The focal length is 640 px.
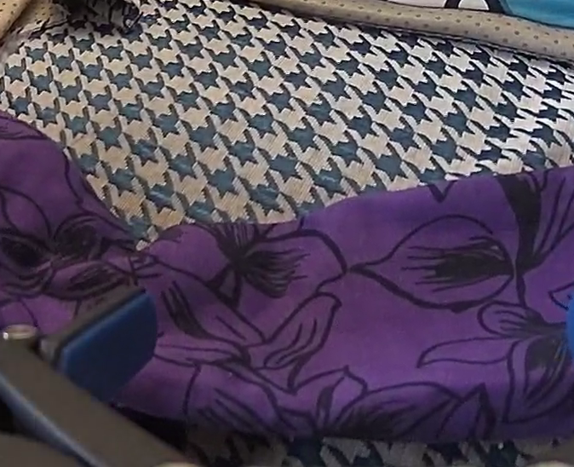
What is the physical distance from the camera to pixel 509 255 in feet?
0.90

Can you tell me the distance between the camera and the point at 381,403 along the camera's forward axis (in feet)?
0.70

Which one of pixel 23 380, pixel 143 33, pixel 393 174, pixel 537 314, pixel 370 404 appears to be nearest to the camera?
pixel 23 380

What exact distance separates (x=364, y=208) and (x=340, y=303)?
0.162 ft

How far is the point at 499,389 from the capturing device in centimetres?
21.3

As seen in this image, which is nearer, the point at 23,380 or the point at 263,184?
the point at 23,380

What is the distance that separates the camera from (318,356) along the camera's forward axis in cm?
24.0

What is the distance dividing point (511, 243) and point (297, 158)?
0.12m

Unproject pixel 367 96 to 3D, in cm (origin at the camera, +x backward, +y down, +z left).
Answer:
(-35.6, -7.8, -4.6)

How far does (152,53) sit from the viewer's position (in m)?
0.39

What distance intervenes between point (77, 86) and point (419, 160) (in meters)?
0.21

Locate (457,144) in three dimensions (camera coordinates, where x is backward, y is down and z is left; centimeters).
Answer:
(-32.9, -4.7, -9.1)

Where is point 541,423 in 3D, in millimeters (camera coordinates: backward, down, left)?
(-213, 72, -90)

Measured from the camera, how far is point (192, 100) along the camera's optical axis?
35.8 cm

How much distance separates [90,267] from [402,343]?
124mm

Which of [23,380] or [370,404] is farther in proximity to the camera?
[370,404]

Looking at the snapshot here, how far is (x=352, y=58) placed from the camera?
1.246 ft

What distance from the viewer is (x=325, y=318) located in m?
0.26

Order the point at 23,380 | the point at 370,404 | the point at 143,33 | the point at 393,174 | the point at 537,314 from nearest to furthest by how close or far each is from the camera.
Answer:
the point at 23,380 → the point at 370,404 → the point at 537,314 → the point at 393,174 → the point at 143,33

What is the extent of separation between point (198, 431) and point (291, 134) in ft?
0.55

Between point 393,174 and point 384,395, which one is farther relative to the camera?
point 393,174

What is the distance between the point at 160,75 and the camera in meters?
0.38

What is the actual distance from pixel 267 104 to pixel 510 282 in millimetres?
170
